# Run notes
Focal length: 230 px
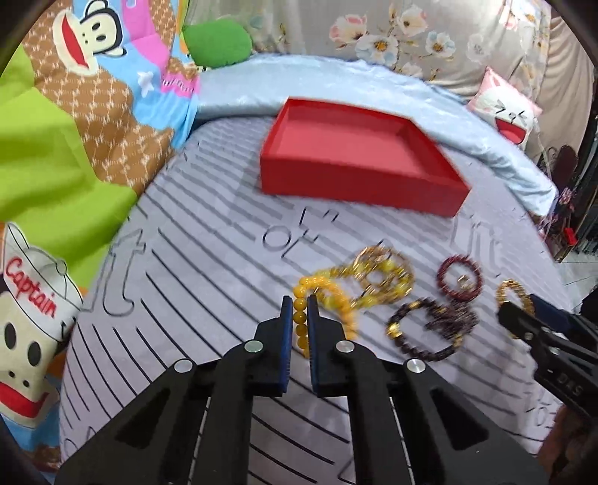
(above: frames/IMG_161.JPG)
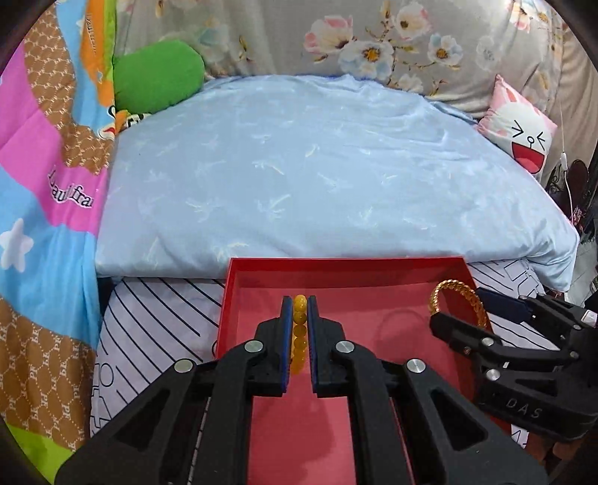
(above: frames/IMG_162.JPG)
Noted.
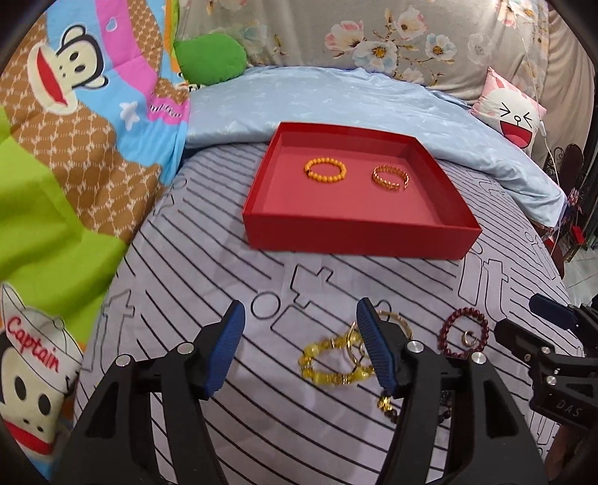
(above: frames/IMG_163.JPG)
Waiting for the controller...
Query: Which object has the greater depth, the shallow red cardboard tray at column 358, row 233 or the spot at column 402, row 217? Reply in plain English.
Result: I think the spot at column 402, row 217.
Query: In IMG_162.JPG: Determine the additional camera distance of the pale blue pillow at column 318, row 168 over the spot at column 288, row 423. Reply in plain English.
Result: Estimated 165 millimetres.
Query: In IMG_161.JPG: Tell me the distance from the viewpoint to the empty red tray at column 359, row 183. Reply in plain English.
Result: Around 221 millimetres.
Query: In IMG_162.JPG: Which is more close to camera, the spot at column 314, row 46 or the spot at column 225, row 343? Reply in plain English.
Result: Should be the spot at column 225, row 343.
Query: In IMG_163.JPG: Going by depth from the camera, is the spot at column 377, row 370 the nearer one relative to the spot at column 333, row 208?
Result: yes
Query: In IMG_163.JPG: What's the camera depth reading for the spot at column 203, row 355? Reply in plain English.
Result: It's roughly 72 millimetres from the lens.
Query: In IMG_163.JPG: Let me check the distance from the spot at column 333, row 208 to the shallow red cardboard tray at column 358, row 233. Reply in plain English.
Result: approx 82 millimetres
